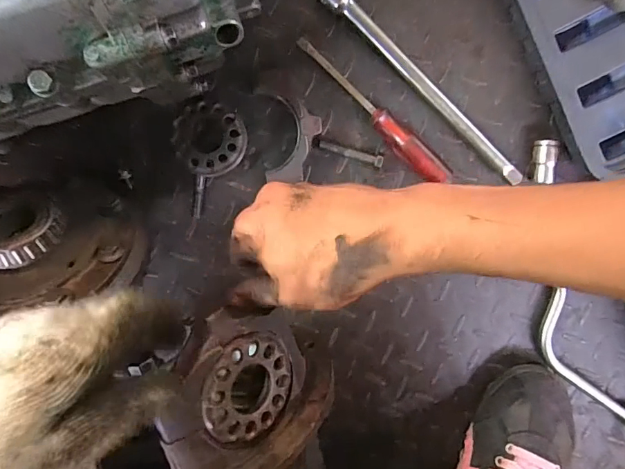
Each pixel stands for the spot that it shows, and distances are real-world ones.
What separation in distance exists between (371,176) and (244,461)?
0.26 m

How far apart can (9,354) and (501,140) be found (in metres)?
0.40

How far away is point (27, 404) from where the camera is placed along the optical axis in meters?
0.19

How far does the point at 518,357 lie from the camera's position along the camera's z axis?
436 mm

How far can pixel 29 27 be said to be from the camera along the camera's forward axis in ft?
0.83

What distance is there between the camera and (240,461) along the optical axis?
0.27m

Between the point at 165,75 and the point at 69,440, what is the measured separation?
22.9 centimetres

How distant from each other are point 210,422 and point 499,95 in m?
0.36

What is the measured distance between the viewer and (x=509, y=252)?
6.86 inches

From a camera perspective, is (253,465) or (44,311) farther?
(253,465)

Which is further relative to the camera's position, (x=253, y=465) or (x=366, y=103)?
(x=366, y=103)

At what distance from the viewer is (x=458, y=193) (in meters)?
0.20

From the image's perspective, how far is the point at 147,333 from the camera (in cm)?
24.3

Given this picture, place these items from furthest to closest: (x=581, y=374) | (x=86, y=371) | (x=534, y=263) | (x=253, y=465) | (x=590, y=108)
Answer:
(x=581, y=374) > (x=590, y=108) > (x=253, y=465) > (x=86, y=371) > (x=534, y=263)

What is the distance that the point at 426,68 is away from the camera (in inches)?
15.82

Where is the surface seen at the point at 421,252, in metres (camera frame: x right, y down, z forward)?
(0.048, 0.008, 0.190)

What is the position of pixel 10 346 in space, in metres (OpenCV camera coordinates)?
(-0.134, 0.050, 0.203)

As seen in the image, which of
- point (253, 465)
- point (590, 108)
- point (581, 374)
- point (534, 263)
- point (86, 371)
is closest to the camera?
point (534, 263)

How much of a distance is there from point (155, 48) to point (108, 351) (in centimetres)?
17.8

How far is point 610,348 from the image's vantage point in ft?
1.41

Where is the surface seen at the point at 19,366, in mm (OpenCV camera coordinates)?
(-127, 57, 197)

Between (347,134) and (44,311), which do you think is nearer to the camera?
(44,311)

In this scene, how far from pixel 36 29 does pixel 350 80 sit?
0.795 feet
